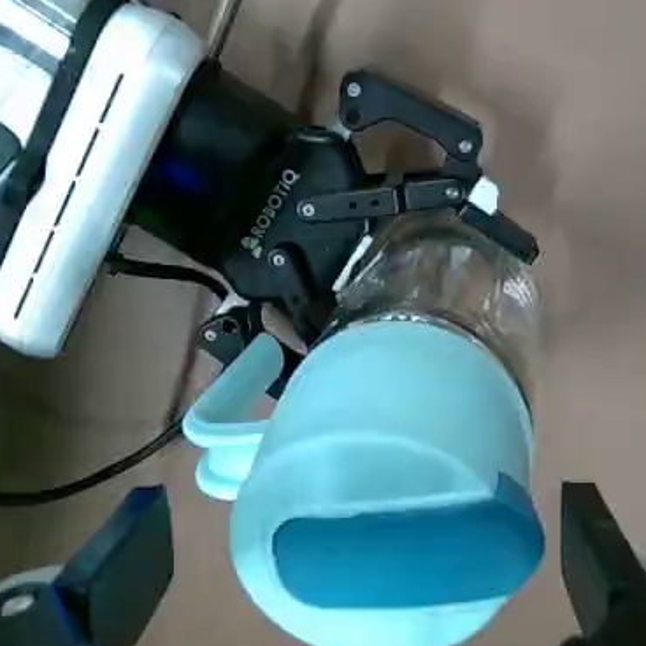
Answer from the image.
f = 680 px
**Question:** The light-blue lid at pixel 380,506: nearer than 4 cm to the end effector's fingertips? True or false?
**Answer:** True

